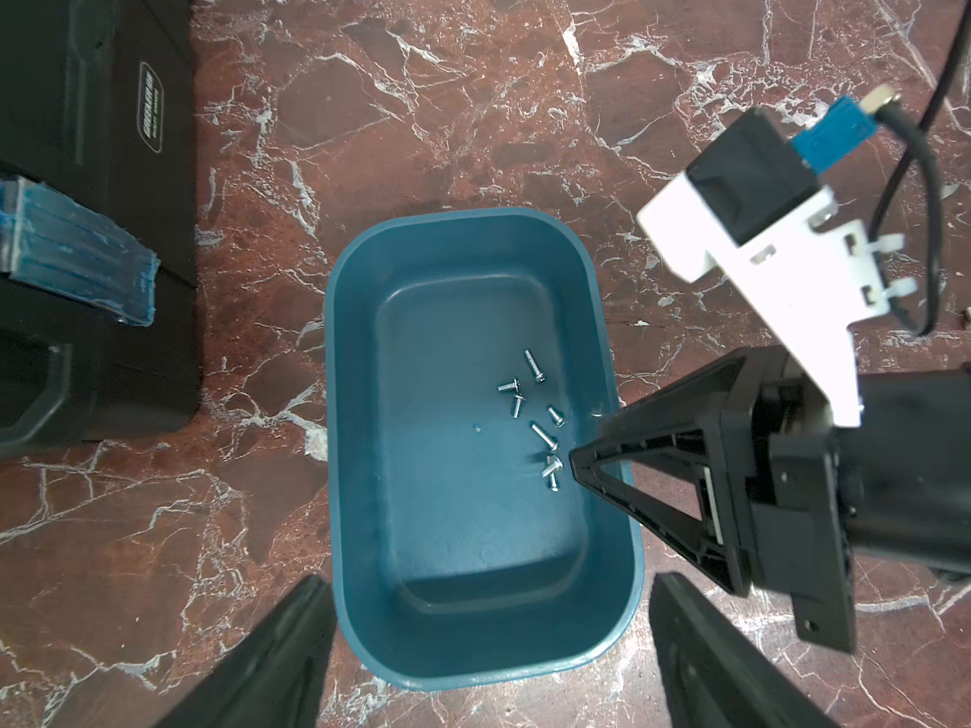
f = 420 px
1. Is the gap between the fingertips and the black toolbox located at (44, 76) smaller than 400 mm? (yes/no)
Yes
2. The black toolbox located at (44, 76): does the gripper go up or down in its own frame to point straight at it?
Up
